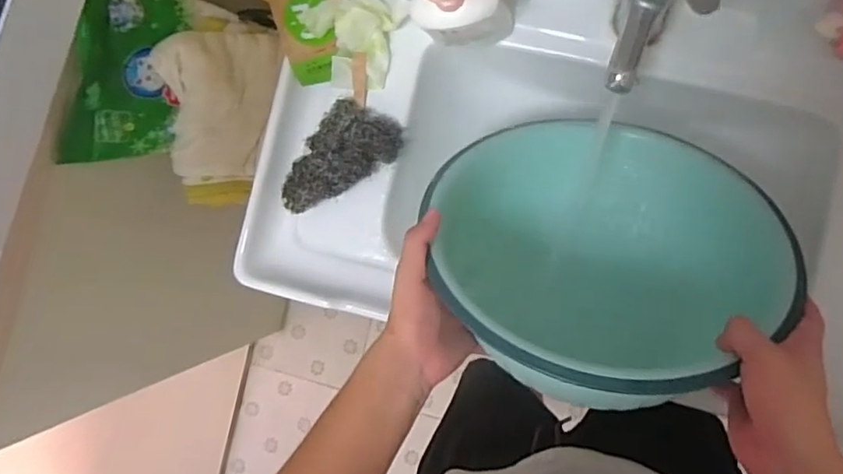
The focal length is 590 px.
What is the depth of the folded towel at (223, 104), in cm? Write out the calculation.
Opposite edges: (230, 23), (230, 180)
Real span: about 24.1 cm
Span in the image = 180 - 23 = 157 px
Distance = focal length * real span / span in the image = 590 * 24.1 / 157 = 90.6 cm
